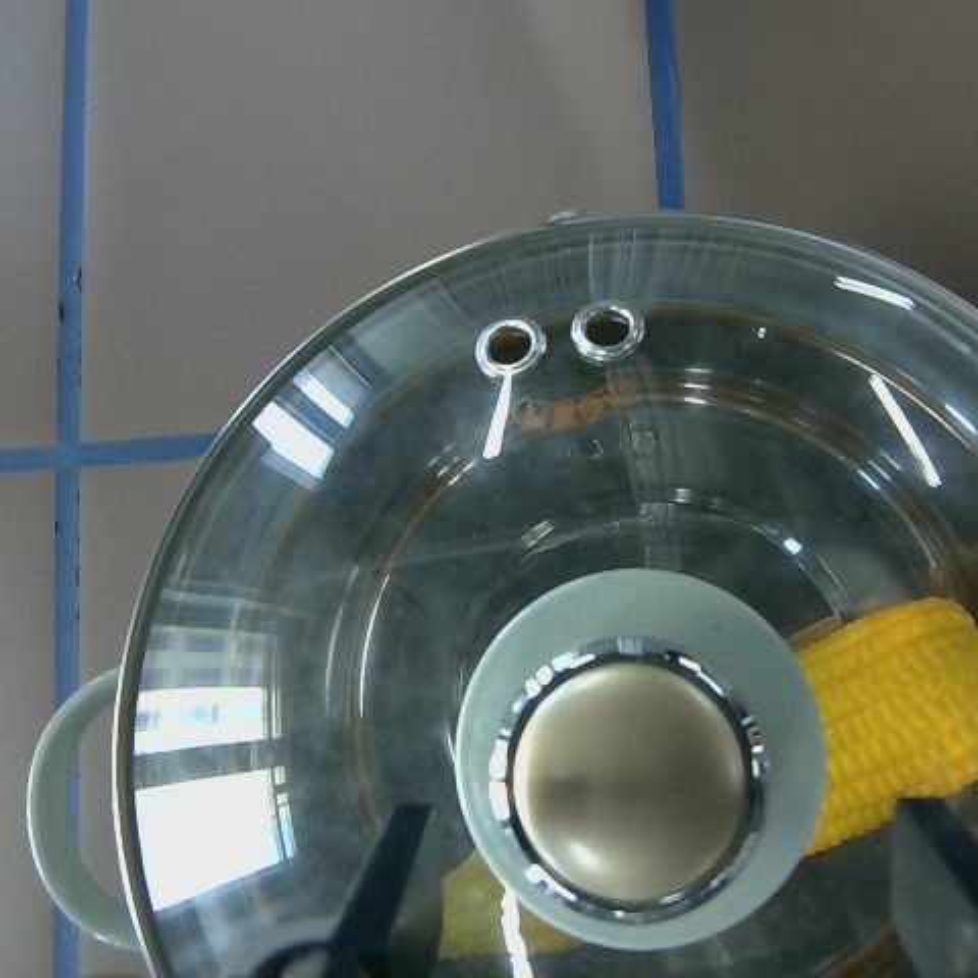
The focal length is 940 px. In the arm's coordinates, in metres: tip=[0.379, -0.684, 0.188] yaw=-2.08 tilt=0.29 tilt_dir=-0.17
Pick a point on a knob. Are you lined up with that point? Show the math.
Knob: pixel (634, 775)
Going straight down, the gripper lands at: (663, 836)
Gap right in the picture ≈ -0.004 m
Gap up in the picture ≈ 0.011 m
Picture right, in the arm's axes = (cos(yaw), sin(yaw)) = (cos(-2.08), sin(-2.08)) = (-0.487, -0.873)
Picture up, in the arm's axes = (-sin(yaw), cos(yaw)) = (0.873, -0.487)
Move = gap right × picture right + gap up × picture up = -0.004 × (-0.487, -0.873) + 0.011 × (0.873, -0.487) = (0.012, -0.002) m
Goal = tip + move = (0.379, -0.684) + (0.012, -0.002) = (0.391, -0.686) m
Length of the move = √(0.012² + (-0.002)²) = 0.012 m
Lined up (within 0.02 m)? 0.012 < 0.02, so yes
